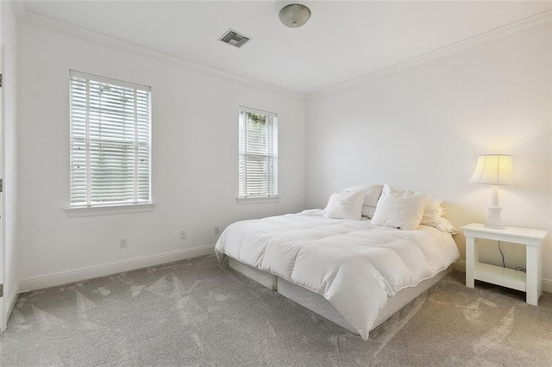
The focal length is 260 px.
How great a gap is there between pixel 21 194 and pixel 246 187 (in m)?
2.60

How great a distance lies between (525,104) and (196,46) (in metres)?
3.62

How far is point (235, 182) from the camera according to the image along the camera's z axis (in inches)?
159

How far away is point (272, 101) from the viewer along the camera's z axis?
4.50 m

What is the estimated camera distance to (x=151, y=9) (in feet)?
8.00

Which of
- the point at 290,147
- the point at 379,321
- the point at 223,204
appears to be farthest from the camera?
the point at 290,147

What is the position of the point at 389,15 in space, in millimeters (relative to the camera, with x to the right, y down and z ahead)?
(1090, -1612, 2525)

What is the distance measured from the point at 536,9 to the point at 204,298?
4.09 meters

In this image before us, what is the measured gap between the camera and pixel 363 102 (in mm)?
4086

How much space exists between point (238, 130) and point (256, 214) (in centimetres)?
139

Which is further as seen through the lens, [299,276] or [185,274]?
[185,274]

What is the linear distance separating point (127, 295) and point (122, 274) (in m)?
0.62

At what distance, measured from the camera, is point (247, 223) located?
3.01 metres

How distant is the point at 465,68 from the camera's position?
10.1 feet

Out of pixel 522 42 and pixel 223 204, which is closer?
pixel 522 42

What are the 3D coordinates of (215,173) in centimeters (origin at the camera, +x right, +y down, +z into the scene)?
(-89, -14, 383)

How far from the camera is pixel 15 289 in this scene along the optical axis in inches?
91.9

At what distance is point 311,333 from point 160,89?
10.4 feet

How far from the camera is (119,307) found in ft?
7.28

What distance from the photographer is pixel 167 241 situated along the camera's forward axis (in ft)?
11.1

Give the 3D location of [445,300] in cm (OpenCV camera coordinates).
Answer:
(152, 105, 236)

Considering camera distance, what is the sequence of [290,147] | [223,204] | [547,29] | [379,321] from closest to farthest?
[379,321] → [547,29] → [223,204] → [290,147]

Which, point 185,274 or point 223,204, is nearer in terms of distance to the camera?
point 185,274
